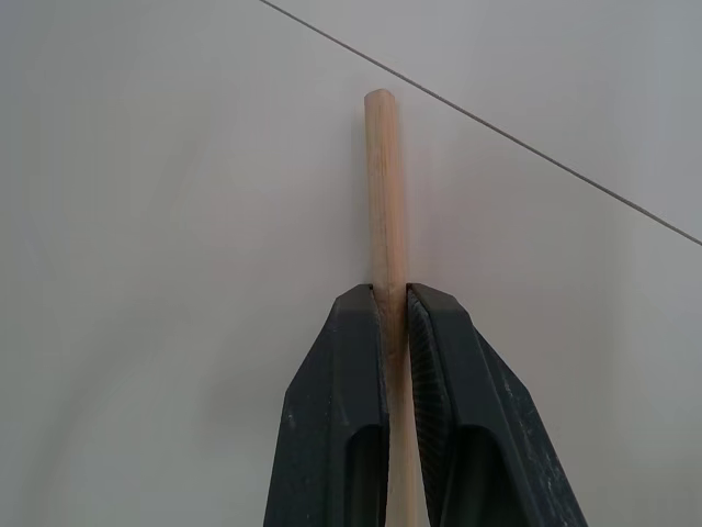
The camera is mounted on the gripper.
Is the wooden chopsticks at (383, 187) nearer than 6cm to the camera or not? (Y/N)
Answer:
N
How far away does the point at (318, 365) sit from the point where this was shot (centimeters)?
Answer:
Approximately 7.0cm.
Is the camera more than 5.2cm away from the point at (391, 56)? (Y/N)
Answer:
Y
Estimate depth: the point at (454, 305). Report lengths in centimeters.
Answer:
About 8.0cm from the camera.
